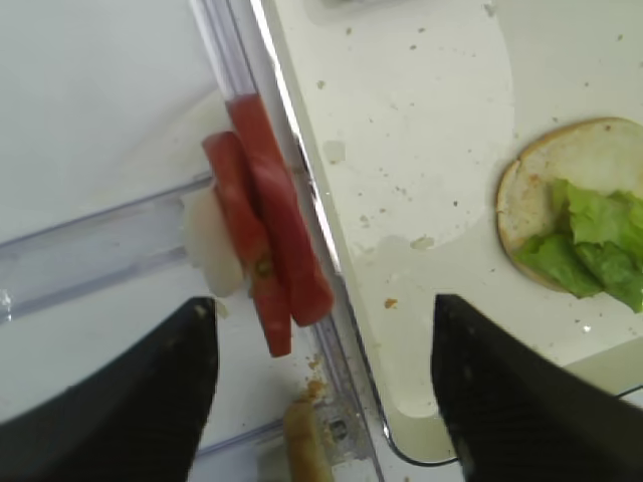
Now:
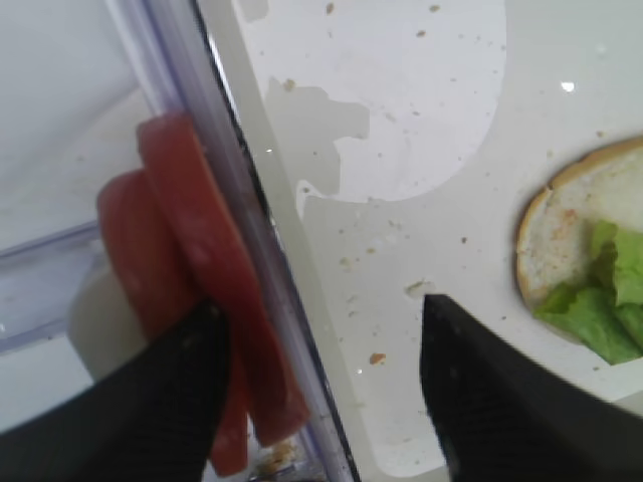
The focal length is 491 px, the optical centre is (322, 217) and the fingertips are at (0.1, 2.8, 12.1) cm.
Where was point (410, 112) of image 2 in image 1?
[408, 104]
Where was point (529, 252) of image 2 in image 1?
[507, 211]
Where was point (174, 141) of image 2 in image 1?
[251, 108]
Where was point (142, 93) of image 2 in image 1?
[217, 92]
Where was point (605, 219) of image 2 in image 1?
[560, 178]
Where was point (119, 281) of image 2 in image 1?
[216, 198]
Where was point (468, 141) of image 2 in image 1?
[453, 125]
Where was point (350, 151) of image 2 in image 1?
[364, 130]
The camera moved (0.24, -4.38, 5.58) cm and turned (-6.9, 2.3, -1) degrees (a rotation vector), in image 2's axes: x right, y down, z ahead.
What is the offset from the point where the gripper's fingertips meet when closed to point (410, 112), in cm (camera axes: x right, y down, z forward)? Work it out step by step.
Match in image 1: (408, 104)
Lens distortion: small
Corrected for the turn = (408, 104) rotated by (6.9, -2.3, 1) degrees = (393, 42)
Disparity in y = 42 - 112 = -70 px
Pixels from centre = 42 - 217 = -175 px
Depth = (focal length * move down - pixels from centre * move ahead) / disparity = (491 * (-4.38) - (-175) * 5.58) / (-70) = (-2150.58 - (-976.5)) / (-70) = -1174.08 / (-70) = 16.8 cm
Right of the camera = (x - centre x) * depth / focal length = (410 - 322) * 16.8 / 491 = 3.0 cm
Down from the camera = (y - centre y) * depth / focal length = (112 - 217) * 16.8 / 491 = -3.6 cm
From the fingertips = (right, down, depth) - fingertips = (3.0, -3.6, 16.8) - (0.1, 2.8, 12.1) = (2.9, -6.4, 4.7) cm
Between the fingers? no
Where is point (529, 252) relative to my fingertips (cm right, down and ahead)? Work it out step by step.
Match in image 1: (507, 211)
Lens distortion: small
Corrected for the turn = (507, 211) rotated by (6.9, -2.3, 1) degrees = (487, 155)
Disparity in y = 155 - 252 = -97 px
Pixels from centre = 155 - 217 = -62 px
Depth = (focal length * move down - pixels from centre * move ahead) / disparity = (491 * (-4.38) - (-62) * 5.58) / (-97) = (-2150.58 - (-345.96)) / (-97) = -1804.62 / (-97) = 18.6 cm
Right of the camera = (x - centre x) * depth / focal length = (529 - 322) * 18.6 / 491 = 7.8 cm
Down from the camera = (y - centre y) * depth / focal length = (252 - 217) * 18.6 / 491 = 1.3 cm
From the fingertips = (right, down, depth) - fingertips = (7.8, 1.3, 18.6) - (0.1, 2.8, 12.1) = (7.7, -1.5, 6.5) cm
Between the fingers? no
